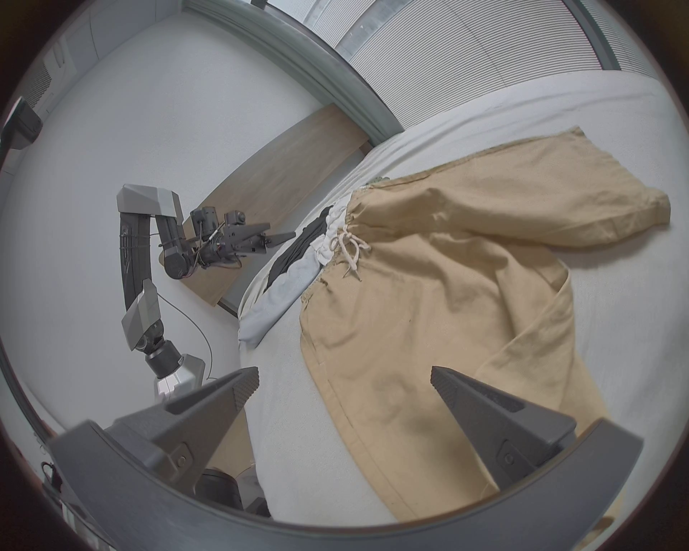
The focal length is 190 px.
| the surface at (395, 110) z-depth (centimeters) | 92.6 |
| the surface at (392, 360) z-depth (centimeters) | 15.7 |
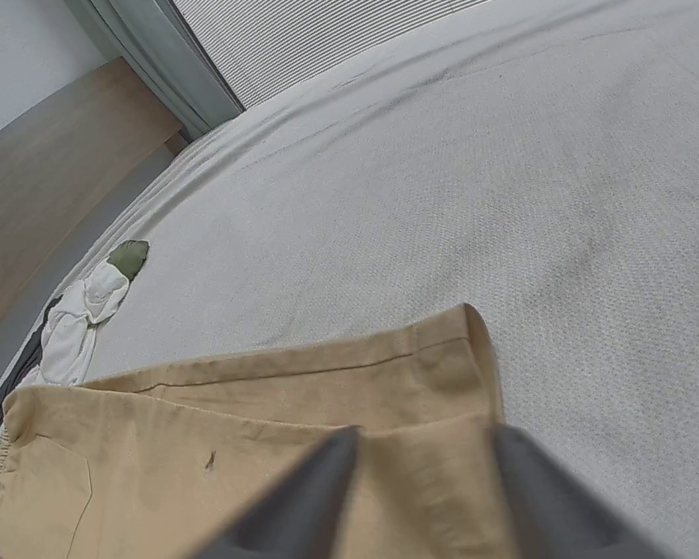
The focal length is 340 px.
| the surface at (357, 150) z-depth (centimeters) | 29.3 |
| the surface at (155, 239) z-depth (centimeters) | 52.1 |
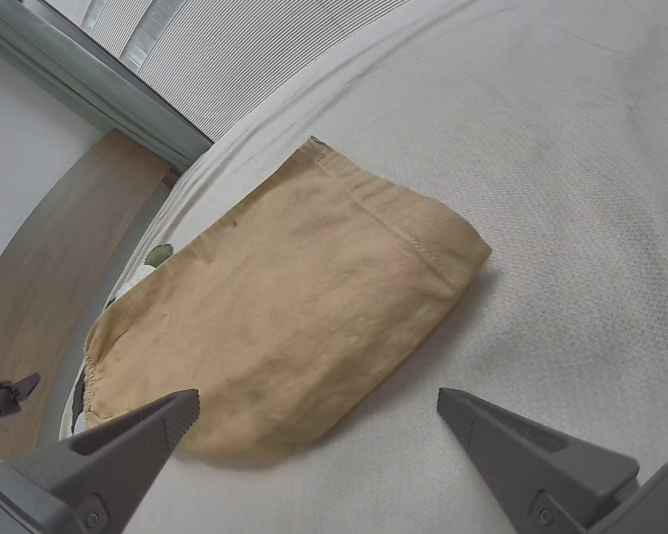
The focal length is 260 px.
| the surface at (457, 335) z-depth (centimeters) | 8.9 |
| the surface at (409, 295) z-depth (centimeters) | 9.5 |
